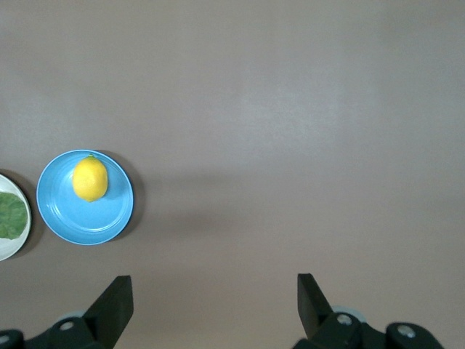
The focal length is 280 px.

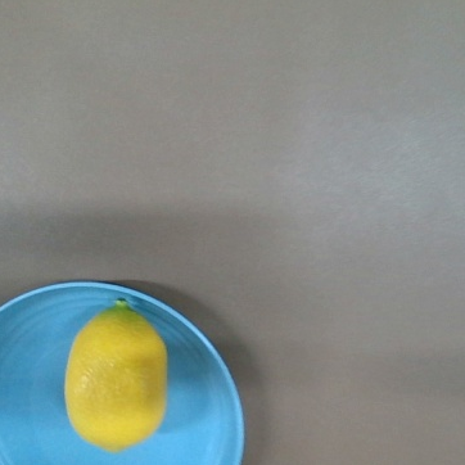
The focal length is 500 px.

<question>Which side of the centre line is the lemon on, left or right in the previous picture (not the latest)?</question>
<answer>left</answer>
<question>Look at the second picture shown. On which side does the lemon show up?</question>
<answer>left</answer>
